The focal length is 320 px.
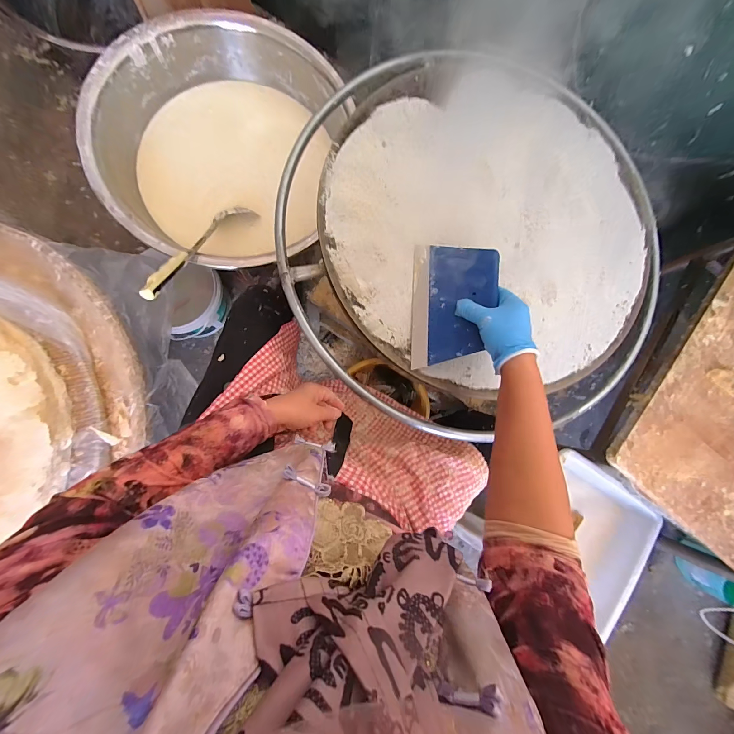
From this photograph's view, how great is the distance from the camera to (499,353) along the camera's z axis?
0.40 meters

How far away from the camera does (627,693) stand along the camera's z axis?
110.4 centimetres

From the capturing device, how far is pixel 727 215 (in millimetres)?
878

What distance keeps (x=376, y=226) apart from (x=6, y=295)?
636 mm

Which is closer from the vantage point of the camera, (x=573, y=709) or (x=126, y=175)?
(x=573, y=709)

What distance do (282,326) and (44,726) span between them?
51.5 cm

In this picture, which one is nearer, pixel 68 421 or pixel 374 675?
pixel 374 675

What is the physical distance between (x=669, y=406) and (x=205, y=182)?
109.8 centimetres

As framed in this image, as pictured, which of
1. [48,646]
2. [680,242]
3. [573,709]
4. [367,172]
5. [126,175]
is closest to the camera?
[48,646]

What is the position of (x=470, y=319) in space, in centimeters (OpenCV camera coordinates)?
(14.4, -6.7, 44.1)

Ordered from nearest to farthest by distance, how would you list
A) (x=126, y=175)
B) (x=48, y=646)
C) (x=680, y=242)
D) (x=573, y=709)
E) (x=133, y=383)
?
(x=48, y=646) < (x=573, y=709) < (x=133, y=383) < (x=126, y=175) < (x=680, y=242)

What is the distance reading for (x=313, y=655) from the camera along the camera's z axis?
0.499 ft

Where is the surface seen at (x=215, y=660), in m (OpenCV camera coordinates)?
(-0.069, 0.133, 0.143)

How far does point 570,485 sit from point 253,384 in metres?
0.76

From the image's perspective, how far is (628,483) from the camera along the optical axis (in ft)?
1.90

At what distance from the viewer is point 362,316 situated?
0.49 meters

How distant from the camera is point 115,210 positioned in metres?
0.60

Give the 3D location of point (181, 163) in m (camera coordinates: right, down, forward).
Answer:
(-0.441, -0.484, 0.751)

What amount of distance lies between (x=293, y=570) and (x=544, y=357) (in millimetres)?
491

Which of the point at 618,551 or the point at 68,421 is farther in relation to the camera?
the point at 618,551

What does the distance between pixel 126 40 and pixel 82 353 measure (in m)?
0.62

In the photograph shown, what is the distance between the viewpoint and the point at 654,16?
0.65 m

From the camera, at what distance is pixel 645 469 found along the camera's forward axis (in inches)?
21.85
